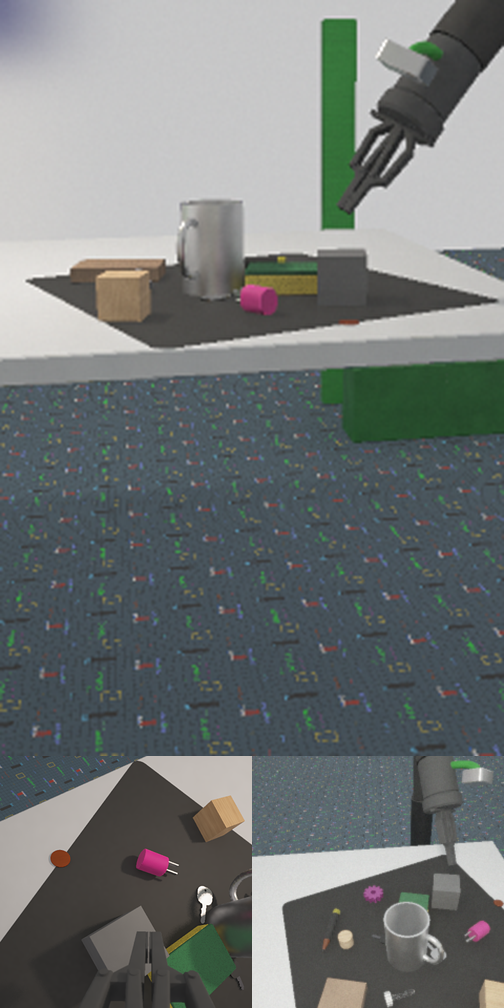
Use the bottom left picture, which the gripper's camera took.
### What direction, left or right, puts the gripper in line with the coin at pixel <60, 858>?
Left

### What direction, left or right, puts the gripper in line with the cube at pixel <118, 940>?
Left

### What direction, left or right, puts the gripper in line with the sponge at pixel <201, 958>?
Right

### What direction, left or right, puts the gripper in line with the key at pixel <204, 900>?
Right

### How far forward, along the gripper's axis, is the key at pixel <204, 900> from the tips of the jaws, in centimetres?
16.3 centimetres

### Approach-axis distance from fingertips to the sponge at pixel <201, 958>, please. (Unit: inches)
3.5 inches

